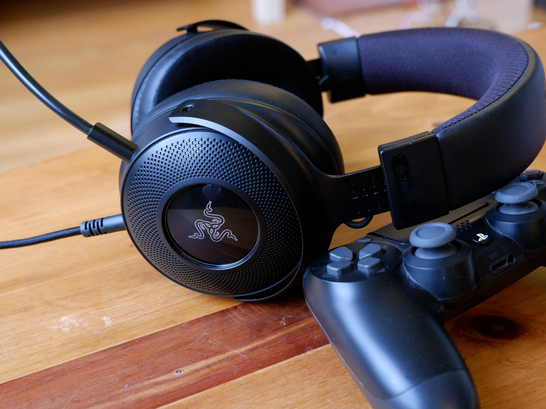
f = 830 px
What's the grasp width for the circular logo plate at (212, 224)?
Approximately 4.4 cm
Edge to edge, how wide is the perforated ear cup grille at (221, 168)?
Approximately 8.6 cm
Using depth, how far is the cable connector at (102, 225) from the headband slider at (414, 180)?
Approximately 16.8 cm
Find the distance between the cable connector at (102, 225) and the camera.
Approximately 42.9 cm
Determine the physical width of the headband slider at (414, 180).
Approximately 2.6 cm
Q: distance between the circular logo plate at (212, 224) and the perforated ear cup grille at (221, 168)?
Approximately 2.9 cm
